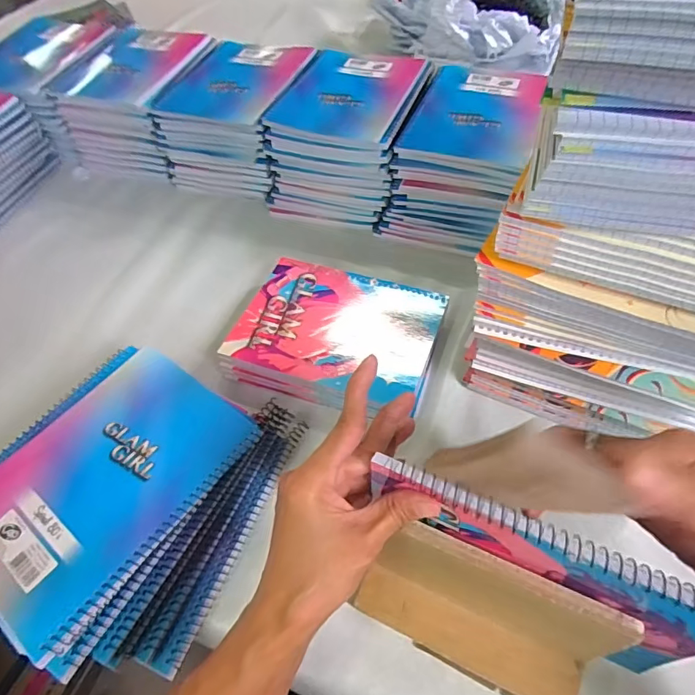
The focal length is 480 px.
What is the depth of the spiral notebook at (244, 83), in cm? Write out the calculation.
Edge pixels: (153, 114), (315, 50)
Real size ≈ 23.5 cm
Apparent size = √((315 − 153)² + (114 − 50)²) = 174 px
Depth = focal length × real size ÷ apparent size = 480 × 23.5 ÷ 174 = 64.8 cm
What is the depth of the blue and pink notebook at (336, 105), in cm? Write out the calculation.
Edge pixels: (262, 122), (430, 64)
Real size ≈ 22.2 cm
Apparent size = √((430 − 262)² + (122 − 64)²) = 178 px
Depth = focal length × real size ÷ apparent size = 480 × 22.2 ÷ 178 = 59.9 cm
